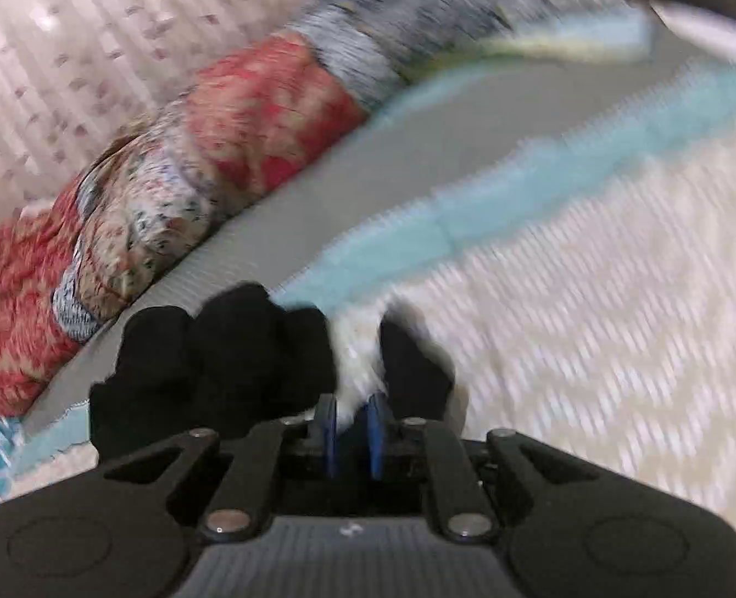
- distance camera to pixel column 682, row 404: 0.152m
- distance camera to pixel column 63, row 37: 0.765m
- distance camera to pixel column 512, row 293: 0.260m
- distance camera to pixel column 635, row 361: 0.182m
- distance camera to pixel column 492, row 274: 0.280m
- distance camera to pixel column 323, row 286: 0.375m
